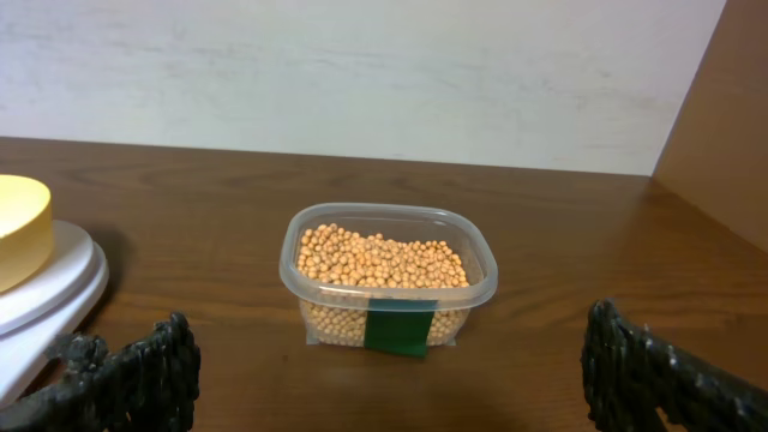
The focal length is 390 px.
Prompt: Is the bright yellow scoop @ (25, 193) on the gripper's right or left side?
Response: Left for the bright yellow scoop @ (25, 193).

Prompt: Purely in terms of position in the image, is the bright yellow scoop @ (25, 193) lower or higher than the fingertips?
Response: The bright yellow scoop @ (25, 193) is higher in the image.

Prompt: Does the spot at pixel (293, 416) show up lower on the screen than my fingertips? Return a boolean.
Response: True.

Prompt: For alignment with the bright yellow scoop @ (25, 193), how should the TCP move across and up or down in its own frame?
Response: It's 27.3 centimeters to the left and 3.8 centimeters down.

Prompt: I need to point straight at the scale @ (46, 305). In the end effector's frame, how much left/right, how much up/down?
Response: The in-plane displacement from the gripper axis to the scale @ (46, 305) amounts to 23.1 centimeters to the left and 9.7 centimeters down.

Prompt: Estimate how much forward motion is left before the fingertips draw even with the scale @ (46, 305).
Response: Estimated 14.2 centimeters.

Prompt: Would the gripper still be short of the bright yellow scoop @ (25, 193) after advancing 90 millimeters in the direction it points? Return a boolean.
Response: true

